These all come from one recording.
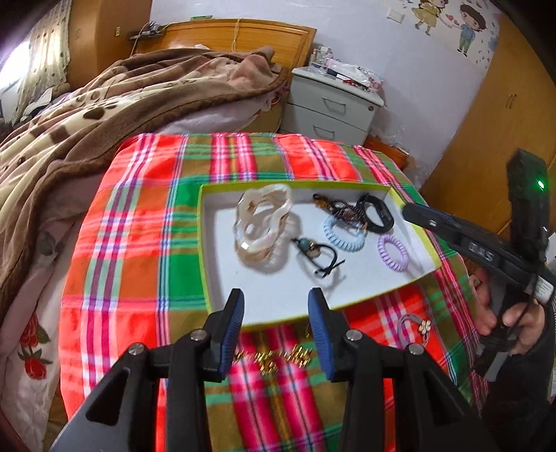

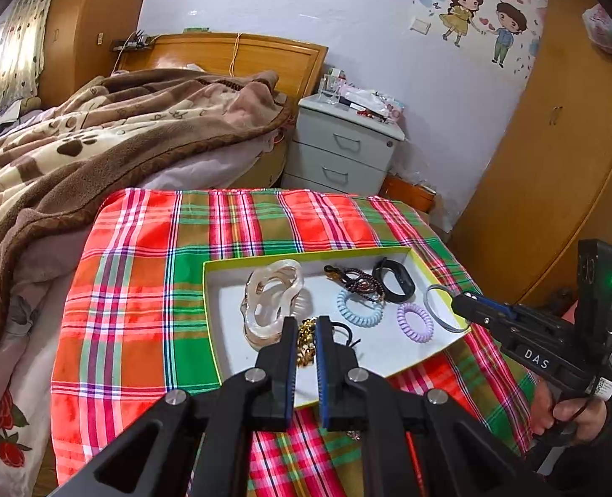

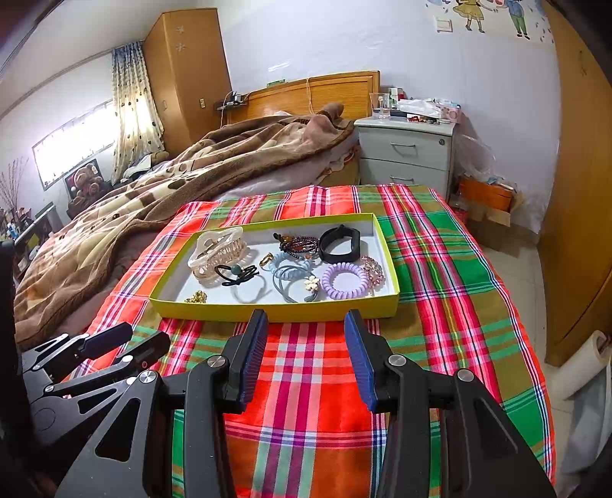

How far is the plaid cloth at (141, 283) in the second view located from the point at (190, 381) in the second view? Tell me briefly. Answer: About 122 millimetres.
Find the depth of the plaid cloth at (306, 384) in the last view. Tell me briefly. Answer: Approximately 179 millimetres.
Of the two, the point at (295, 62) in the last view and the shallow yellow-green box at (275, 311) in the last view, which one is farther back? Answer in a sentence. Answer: It's the point at (295, 62) in the last view.
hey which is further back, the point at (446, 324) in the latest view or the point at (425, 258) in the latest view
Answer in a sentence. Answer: The farther one is the point at (425, 258) in the latest view.
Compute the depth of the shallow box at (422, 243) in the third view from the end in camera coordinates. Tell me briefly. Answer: About 249 millimetres from the camera.
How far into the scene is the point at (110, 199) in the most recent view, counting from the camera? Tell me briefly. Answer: Roughly 1055 millimetres from the viewpoint.
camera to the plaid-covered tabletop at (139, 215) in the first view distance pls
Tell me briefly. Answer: Roughly 213 millimetres.
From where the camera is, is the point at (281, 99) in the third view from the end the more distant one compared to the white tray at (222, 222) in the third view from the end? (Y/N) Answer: Y
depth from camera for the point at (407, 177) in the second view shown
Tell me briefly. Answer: Looks like 1160 millimetres.
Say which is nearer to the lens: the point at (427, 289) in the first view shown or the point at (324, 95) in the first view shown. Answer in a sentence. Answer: The point at (427, 289) in the first view shown is in front.
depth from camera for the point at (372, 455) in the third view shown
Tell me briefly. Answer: Around 119 millimetres.
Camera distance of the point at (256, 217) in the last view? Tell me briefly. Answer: 404 millimetres.
